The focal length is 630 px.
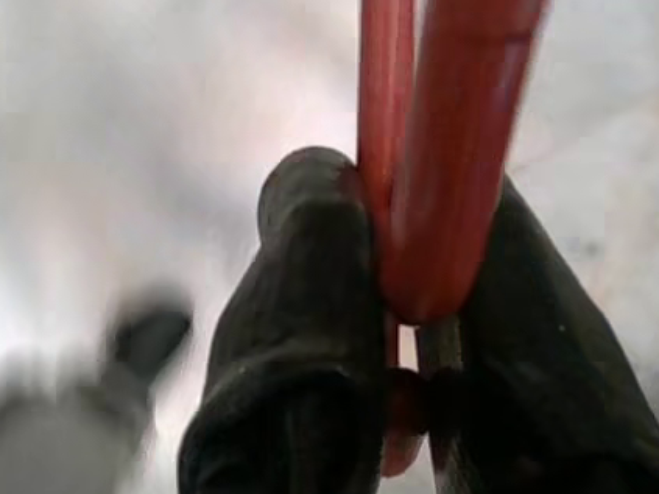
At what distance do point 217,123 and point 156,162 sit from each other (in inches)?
2.81

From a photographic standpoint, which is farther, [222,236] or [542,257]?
[222,236]

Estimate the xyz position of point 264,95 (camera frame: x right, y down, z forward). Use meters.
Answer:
(-0.066, -0.153, 0.630)

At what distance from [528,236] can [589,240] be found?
0.77 m

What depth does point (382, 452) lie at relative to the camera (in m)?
0.07

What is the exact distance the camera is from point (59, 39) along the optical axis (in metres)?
0.58

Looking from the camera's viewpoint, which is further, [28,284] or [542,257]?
[28,284]

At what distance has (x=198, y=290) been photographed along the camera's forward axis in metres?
0.63

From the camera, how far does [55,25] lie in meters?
0.58

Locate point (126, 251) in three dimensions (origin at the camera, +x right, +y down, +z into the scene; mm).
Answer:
(-195, 4, 600)

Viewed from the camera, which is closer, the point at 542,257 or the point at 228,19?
the point at 542,257

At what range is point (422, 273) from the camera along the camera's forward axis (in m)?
0.06

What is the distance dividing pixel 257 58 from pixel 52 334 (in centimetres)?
33.7

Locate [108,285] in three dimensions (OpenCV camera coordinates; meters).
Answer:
(-0.216, 0.037, 0.608)

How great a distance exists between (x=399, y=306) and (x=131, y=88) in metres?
0.59

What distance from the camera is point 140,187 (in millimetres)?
610

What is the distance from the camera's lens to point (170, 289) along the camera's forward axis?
62.3 cm

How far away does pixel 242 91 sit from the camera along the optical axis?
2.050 feet

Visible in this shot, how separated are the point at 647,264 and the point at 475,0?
2.732 feet

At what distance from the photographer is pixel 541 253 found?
0.223 ft

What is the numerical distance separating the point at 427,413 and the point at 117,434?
0.28 m
